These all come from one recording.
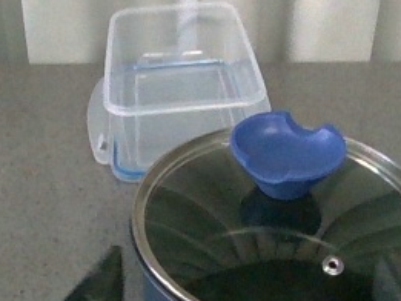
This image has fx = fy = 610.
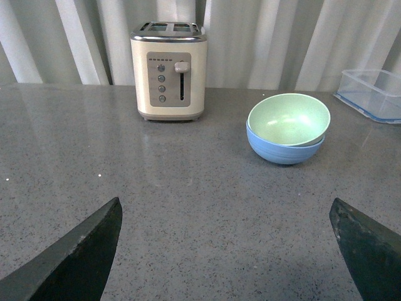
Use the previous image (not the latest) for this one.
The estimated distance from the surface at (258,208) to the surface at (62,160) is 10.3 inches.
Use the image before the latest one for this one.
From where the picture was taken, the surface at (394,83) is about 26.4 inches away.
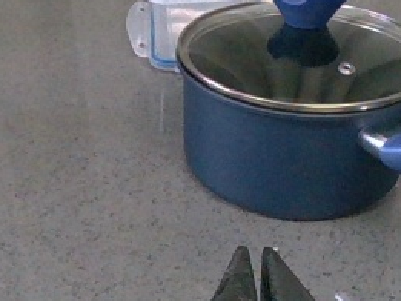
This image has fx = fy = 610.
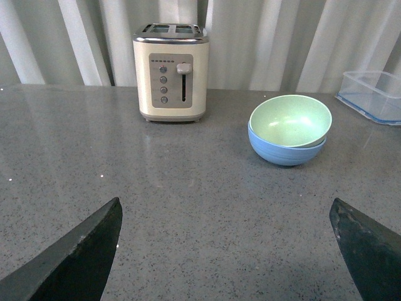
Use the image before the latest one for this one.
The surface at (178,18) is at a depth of 21.8 inches.
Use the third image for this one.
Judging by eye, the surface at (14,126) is 19.6 inches from the camera.
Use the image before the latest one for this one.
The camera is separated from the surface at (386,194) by 16.8 inches.
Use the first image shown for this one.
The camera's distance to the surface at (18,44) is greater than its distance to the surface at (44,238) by 9.5 inches.
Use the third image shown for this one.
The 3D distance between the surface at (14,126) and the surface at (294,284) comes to 17.4 inches.
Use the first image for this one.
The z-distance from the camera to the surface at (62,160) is 21.6 inches.
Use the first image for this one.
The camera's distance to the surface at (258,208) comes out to 13.4 inches.
